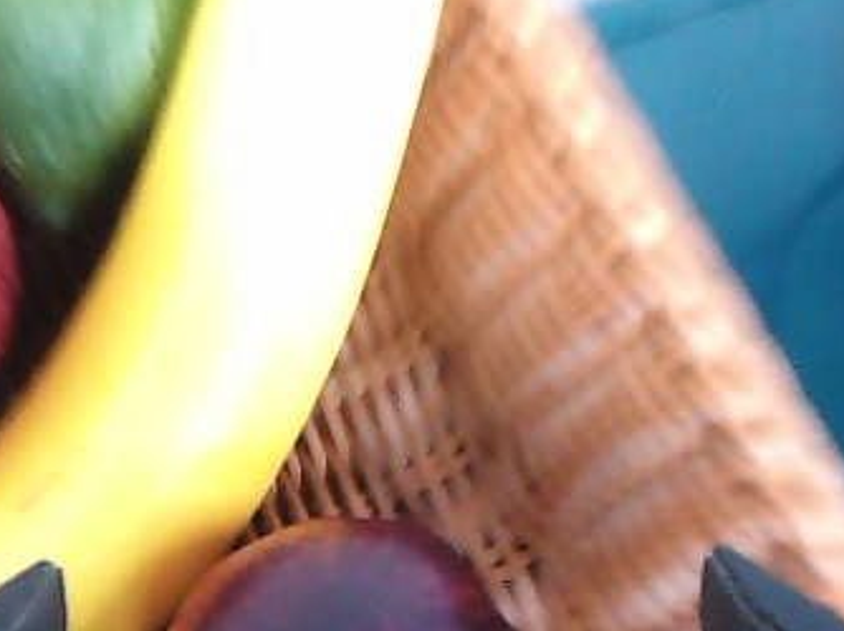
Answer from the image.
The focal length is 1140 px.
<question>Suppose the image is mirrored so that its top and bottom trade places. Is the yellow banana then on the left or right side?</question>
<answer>left</answer>
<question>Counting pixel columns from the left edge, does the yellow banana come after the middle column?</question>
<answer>no</answer>
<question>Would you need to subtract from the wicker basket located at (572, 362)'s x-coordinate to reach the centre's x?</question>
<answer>yes</answer>
